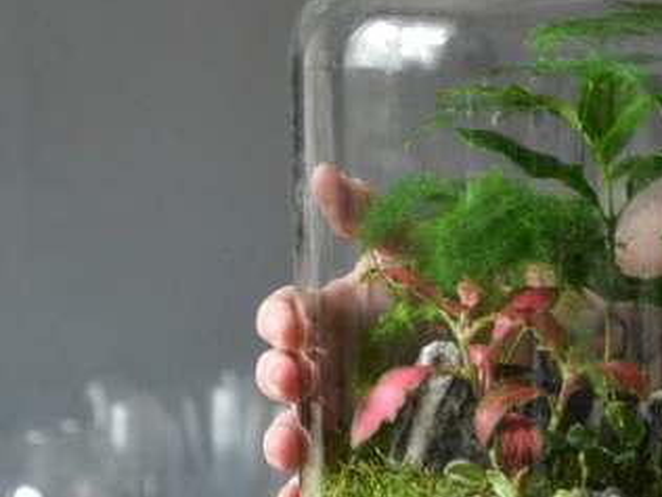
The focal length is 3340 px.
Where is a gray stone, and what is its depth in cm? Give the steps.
Pixel: (438, 418)
Opposite edges: (432, 468), (447, 342)
Apparent span = √((447 − 432)² + (468 − 342)²) = 127 px
Physical span ≈ 3.9 cm
Distance from the camera = focal length × physical span / apparent span = 3340 × 3.9 / 127 = 102.6 cm
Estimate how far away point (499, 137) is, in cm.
104.3
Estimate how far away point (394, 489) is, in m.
1.039
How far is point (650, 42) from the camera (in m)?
1.041
